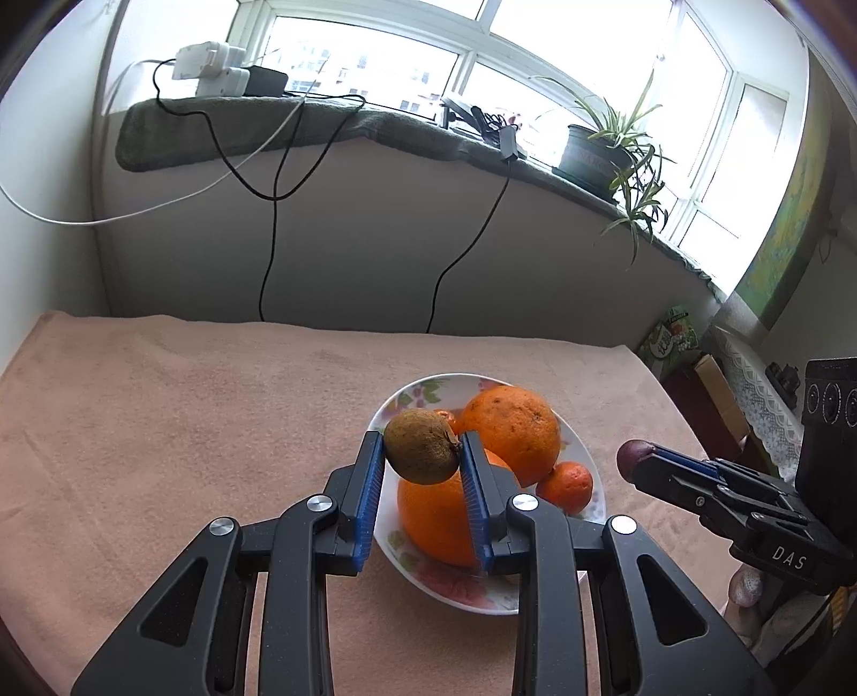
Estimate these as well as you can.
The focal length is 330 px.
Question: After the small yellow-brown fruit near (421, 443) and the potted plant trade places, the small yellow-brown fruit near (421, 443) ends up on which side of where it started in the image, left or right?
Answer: right

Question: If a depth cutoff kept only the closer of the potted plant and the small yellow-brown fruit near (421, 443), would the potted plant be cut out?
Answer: yes

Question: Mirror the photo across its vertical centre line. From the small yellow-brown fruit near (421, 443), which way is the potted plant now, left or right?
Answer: left

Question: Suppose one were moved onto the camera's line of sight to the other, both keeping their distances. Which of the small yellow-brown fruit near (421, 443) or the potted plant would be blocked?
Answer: the potted plant

